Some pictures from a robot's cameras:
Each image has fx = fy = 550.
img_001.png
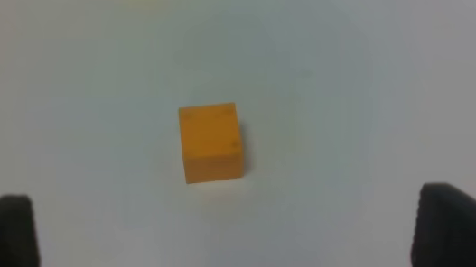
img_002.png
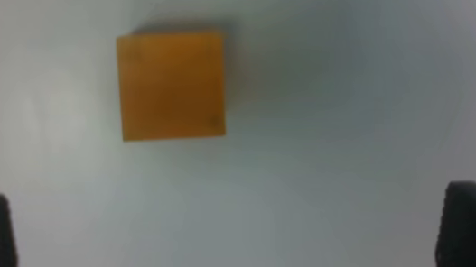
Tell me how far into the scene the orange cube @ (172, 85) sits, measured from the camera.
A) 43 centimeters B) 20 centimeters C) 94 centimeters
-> B)
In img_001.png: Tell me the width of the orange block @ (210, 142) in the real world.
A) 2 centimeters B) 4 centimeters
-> B)
